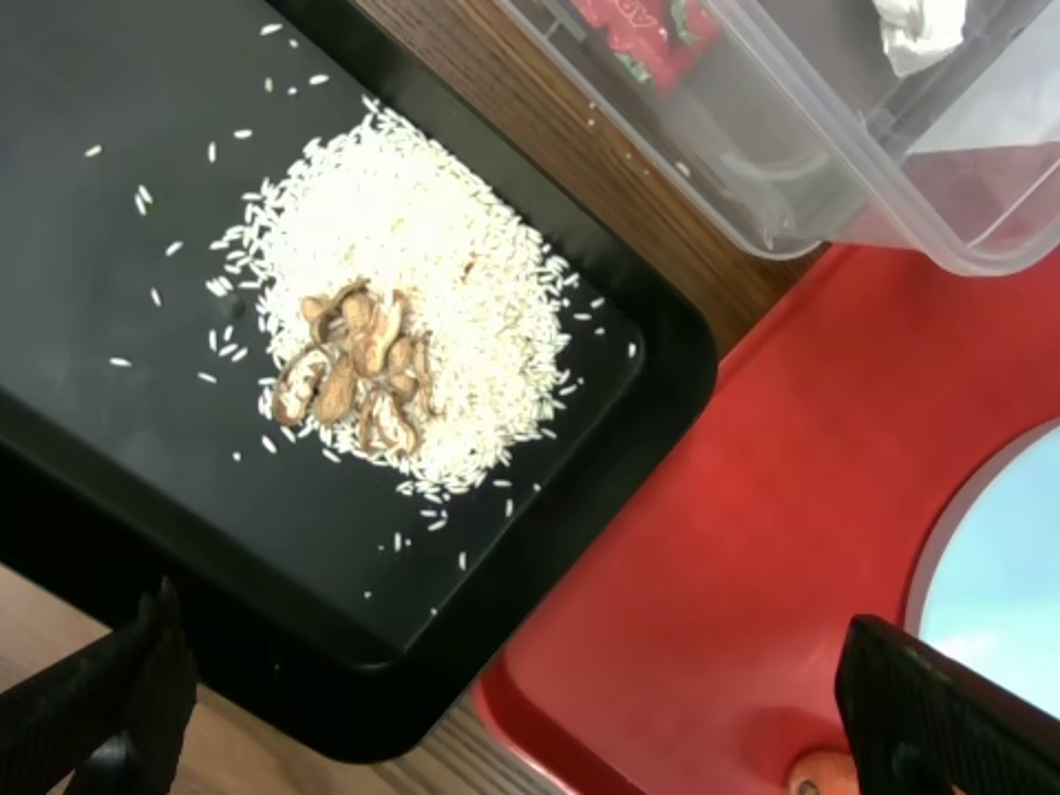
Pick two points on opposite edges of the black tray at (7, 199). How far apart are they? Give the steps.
Physical span ≈ 18.8 cm
Opposite edges: (59, 591), (388, 40)
Span in the image = sqrt((388 - 59)^2 + (591 - 40)^2) = 642 px
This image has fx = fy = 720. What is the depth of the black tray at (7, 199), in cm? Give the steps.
Depth = focal length * physical span / span in the image = 720 * 18.8 / 642 = 21.1 cm
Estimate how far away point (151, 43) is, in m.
0.217
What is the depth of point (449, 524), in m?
0.260
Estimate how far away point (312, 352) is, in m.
0.236
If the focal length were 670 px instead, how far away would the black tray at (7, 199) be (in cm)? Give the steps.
Depth = focal length * physical span / span in the image = 670 * 18.8 / 642 = 19.6 cm
